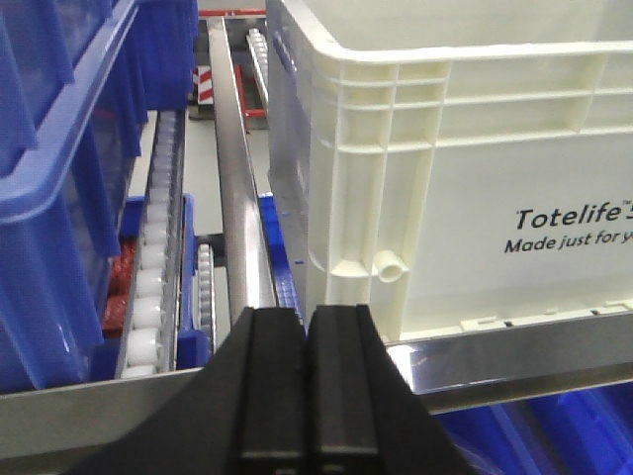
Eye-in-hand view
How far away from the viewer does the spot at pixel (215, 370) sit? Answer in cm. Just the number.
=> 9.0
Depth reading at the spot at pixel (359, 459)? Answer in cm. Just the number.
=> 7.2
i need the depth for the spot at pixel (491, 256)
Answer in cm. Just the number.
=> 34.5
the depth at the spot at pixel (175, 166)? Answer in cm. Just the number.
=> 62.7
Depth of the spot at pixel (239, 434) from the viewer? Answer in cm. Just the number.
=> 7.5
Depth estimate for the spot at pixel (344, 135), please. Answer in cm. Just the number.
=> 26.7
Quick one: depth of the spot at pixel (408, 280)? Answer in cm. Just the number.
=> 32.7
How far is the spot at pixel (215, 370) away from the spot at pixel (239, 434)? Answer in cm. Just the number.
=> 1.7
